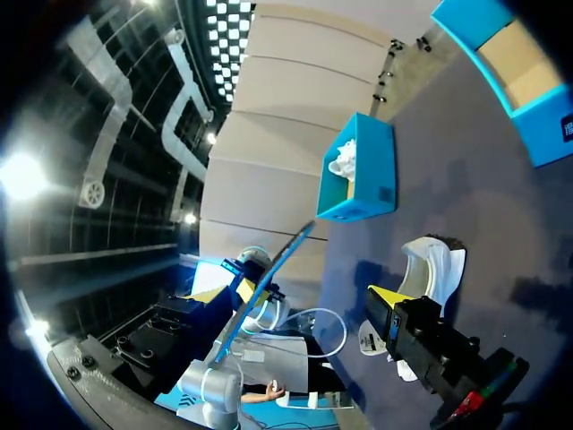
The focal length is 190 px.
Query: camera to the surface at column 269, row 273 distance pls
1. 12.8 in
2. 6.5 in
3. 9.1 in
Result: 3. 9.1 in
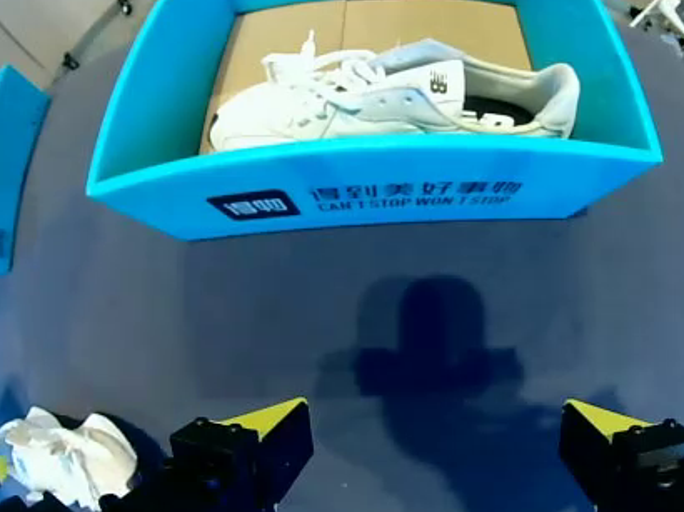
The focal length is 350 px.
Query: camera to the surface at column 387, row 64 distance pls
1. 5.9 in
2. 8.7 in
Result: 2. 8.7 in
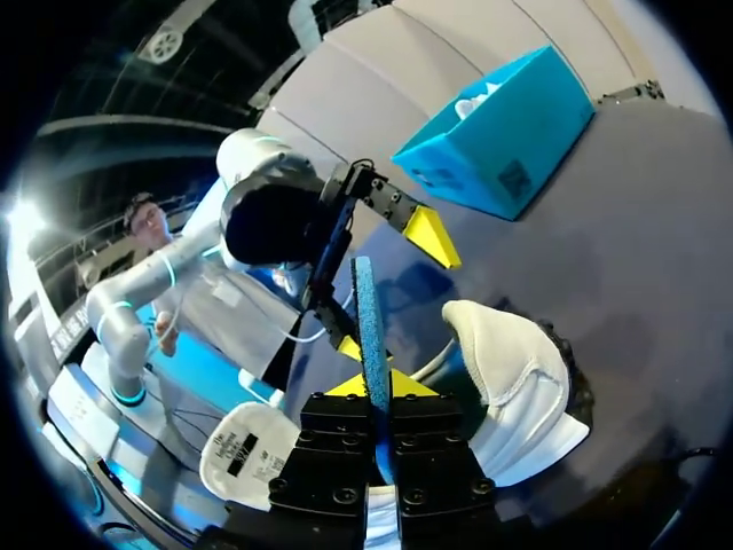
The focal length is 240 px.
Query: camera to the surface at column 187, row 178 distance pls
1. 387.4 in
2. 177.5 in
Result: 2. 177.5 in
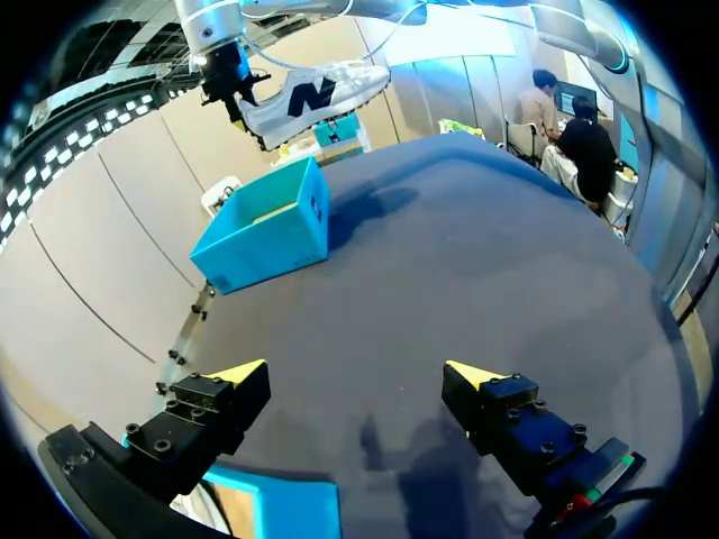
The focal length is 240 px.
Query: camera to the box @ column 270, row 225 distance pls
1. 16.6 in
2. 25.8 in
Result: 1. 16.6 in
